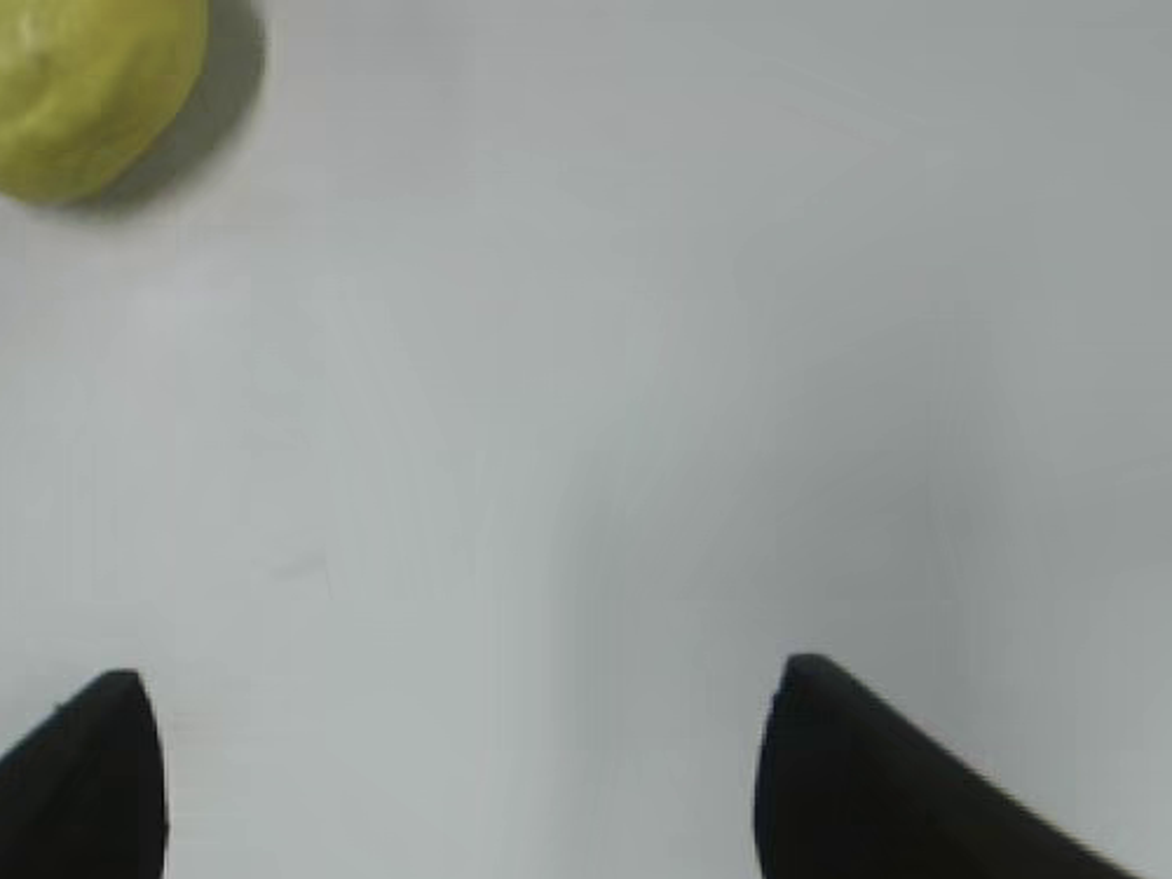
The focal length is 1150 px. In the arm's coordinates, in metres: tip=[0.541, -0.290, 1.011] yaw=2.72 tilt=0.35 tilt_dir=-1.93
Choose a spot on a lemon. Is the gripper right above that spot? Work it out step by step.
Lemon: at (52, 92)
Spot straight below the gripper: (472, 550)
Error right in the picture ≈ -0.097 m
Error up in the picture ≈ 0.113 m
Picture right, in the arm's axes = (cos(yaw), sin(yaw)) = (cos(2.72), sin(2.72)) = (-0.912, 0.409)
Picture up, in the arm's axes = (-sin(yaw), cos(yaw)) = (-0.409, -0.912)
Move = error right × picture right + error up × picture up = -0.097 × (-0.912, 0.409) + 0.113 × (-0.409, -0.912) = (0.042, -0.143) m
Target = tip + move = (0.541, -0.290) + (0.042, -0.143) = (0.583, -0.433) m
Distance to move = √(0.042² + (-0.143)²) = 0.149 m
Lined up (within 0.02 m)? 0.149 ≥ 0.02, so no
